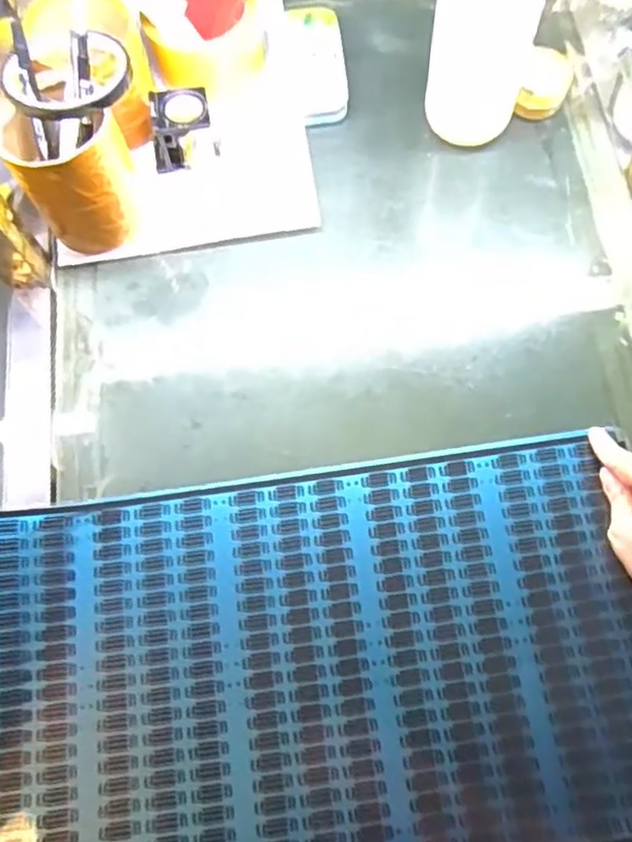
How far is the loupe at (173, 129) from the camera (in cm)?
53.3
